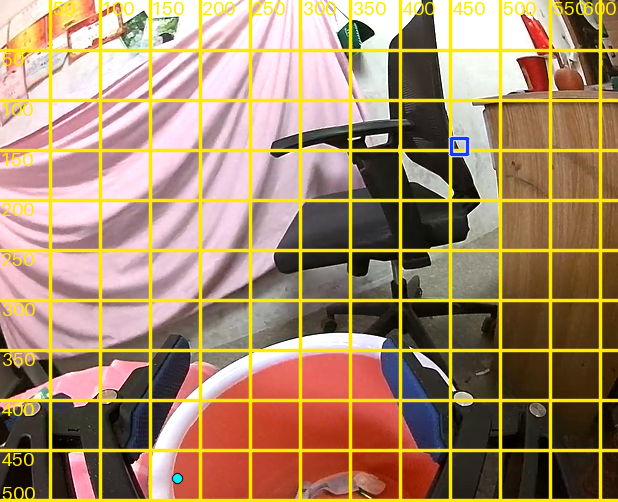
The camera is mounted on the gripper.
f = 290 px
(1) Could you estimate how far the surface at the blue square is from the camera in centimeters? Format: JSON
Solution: {"value_cm": 124.6}
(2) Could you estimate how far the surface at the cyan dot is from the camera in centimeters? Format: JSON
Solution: {"value_cm": 18.1}
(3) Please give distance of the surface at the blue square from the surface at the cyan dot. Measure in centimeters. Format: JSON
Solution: {"value_cm": 156.1}
